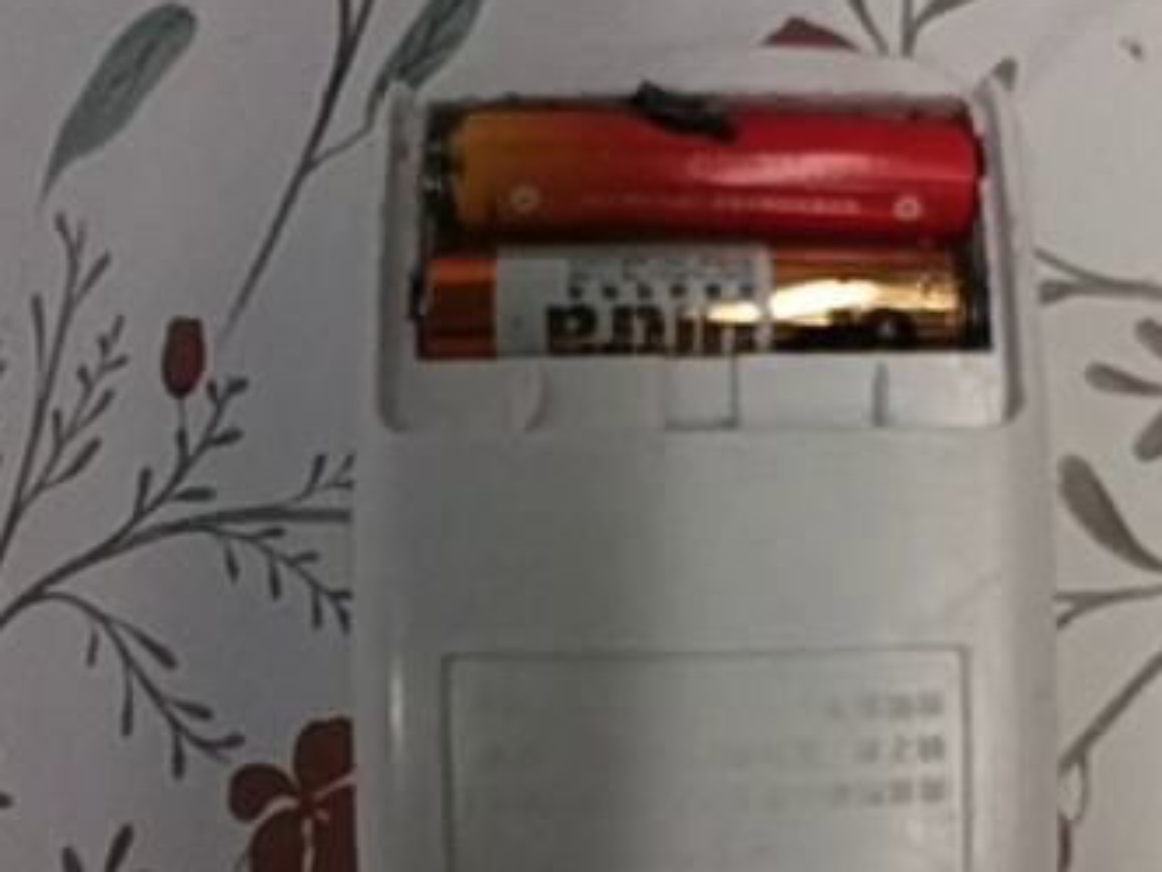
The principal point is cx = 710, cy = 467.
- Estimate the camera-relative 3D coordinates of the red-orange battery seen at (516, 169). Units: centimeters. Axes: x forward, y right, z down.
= [9.2, -1.5, -2.4]
